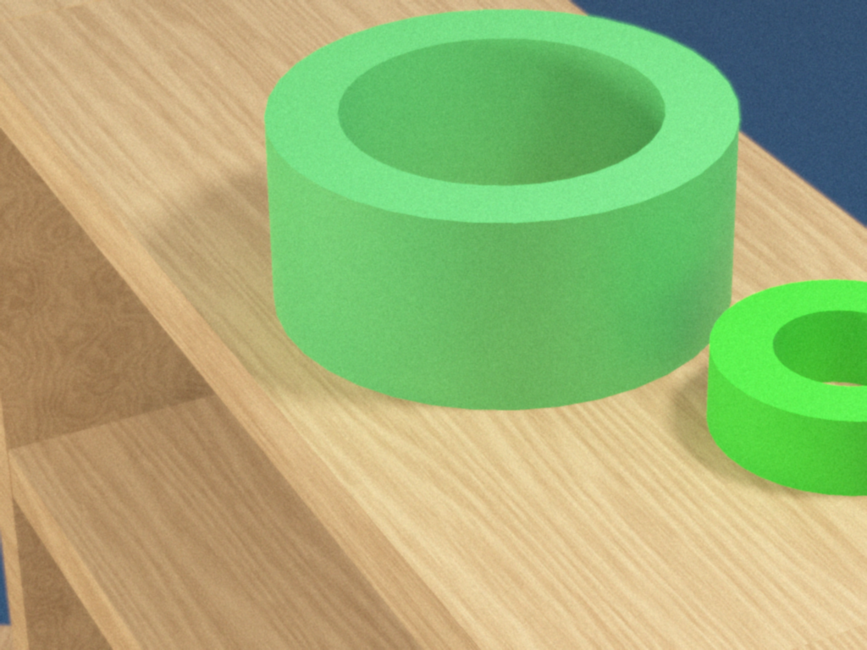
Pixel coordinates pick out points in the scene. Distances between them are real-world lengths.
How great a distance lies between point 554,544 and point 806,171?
2.35m

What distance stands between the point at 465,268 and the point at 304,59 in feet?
0.30

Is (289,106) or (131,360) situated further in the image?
(131,360)

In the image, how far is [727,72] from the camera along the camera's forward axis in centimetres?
310.4

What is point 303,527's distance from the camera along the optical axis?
2.792ft

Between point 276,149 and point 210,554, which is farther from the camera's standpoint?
point 210,554

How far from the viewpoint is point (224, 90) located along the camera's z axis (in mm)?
779

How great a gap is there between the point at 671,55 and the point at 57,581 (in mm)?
333

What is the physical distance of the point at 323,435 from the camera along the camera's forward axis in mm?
631

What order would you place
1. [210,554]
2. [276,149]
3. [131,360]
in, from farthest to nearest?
[131,360] → [210,554] → [276,149]

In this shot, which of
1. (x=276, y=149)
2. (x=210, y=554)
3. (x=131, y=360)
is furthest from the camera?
(x=131, y=360)

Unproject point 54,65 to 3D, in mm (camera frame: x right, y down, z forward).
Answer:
(-106, -72, 795)

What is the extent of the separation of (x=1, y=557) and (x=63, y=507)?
4.959ft

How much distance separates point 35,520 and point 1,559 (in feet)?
4.89

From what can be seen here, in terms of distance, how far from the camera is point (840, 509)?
60.3 cm

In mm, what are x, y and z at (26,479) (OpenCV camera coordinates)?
(-125, 48, 877)

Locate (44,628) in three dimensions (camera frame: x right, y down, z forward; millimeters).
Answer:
(-127, 99, 928)

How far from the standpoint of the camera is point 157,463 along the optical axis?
0.88 m

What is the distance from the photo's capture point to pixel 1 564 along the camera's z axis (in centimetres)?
233.9

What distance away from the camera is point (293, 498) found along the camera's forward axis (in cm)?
86.4

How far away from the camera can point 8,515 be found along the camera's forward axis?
0.91 m

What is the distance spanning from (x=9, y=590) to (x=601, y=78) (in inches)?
13.29
